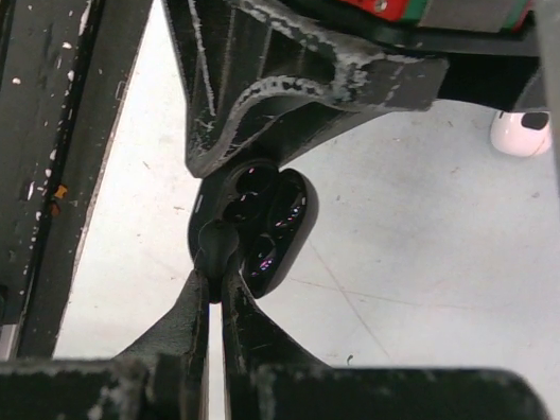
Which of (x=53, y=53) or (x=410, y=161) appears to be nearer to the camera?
(x=53, y=53)

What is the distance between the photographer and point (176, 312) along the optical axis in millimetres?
101

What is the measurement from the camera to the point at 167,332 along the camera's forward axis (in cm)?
8.9

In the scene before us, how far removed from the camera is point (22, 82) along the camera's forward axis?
0.866ft

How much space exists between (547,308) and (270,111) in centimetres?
41.9

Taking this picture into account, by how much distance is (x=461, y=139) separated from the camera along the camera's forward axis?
35.3 cm

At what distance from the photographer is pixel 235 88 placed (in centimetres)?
13.0

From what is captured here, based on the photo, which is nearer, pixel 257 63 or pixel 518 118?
pixel 257 63

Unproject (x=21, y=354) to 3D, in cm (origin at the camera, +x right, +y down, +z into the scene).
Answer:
(-22.0, 12.4, 35.9)

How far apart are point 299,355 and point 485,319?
0.404 metres

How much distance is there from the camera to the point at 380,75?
0.261ft

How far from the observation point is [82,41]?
0.265 m

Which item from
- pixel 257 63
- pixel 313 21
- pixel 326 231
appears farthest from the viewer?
pixel 326 231

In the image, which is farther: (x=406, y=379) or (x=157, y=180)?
(x=157, y=180)

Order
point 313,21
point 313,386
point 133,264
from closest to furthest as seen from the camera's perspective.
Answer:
point 313,386 < point 313,21 < point 133,264

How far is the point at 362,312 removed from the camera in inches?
15.82

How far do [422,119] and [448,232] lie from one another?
10.1cm

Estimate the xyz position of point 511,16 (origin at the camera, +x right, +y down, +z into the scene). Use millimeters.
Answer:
(41, -34, 88)

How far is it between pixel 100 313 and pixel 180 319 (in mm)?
283

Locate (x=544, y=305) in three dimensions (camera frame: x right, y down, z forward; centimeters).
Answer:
(23.7, 8.7, 44.4)

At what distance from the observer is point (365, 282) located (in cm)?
38.8

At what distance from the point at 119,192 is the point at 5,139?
0.080 meters

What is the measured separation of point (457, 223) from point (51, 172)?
309 mm
